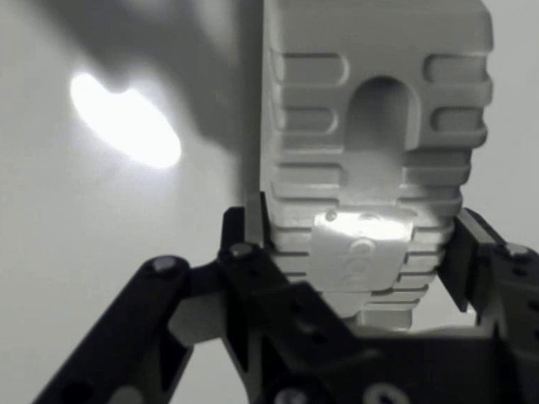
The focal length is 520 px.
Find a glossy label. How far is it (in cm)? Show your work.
Location: (364, 262)
Opposite edges: (309, 250), (406, 250)
Size in the image = 406 - 309 = 97 px
True size: about 2.9 cm
Depth = focal length * true size / size in the image = 520 * 2.9 / 97 = 15.5 cm
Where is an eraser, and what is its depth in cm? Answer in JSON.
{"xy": [373, 134], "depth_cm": 13.6}
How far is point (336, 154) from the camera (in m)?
0.14
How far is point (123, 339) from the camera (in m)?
0.10
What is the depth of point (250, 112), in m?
0.19
